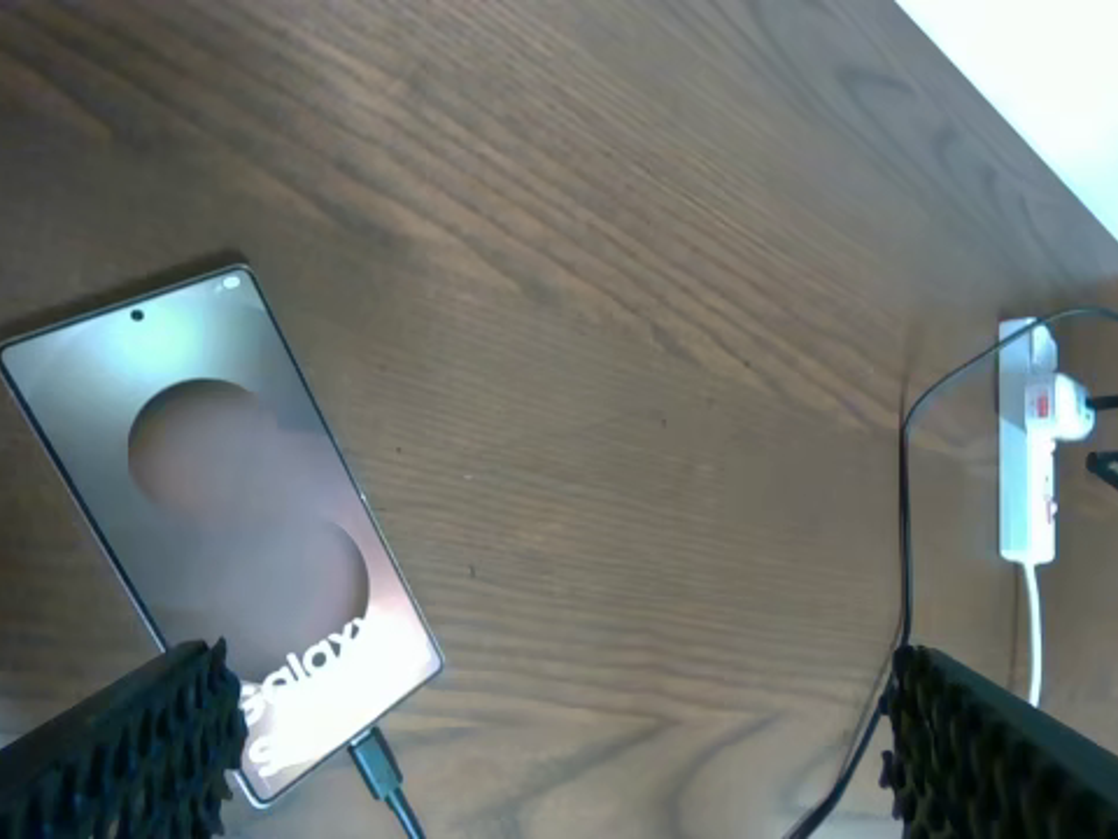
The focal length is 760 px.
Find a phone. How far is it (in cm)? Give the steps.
Pixel: (159, 385)
Opposite edges: (117, 306), (359, 729)
Span in pixels = sqrt((359 - 117)**2 + (729 - 306)**2) = 487 px
Physical span ~ 15.8 cm
Depth = focal length * physical span / span in pixels = 760 * 15.8 / 487 = 24.7 cm
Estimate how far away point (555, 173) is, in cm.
35.2
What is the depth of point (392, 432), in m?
0.288
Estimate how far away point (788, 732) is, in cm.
42.4
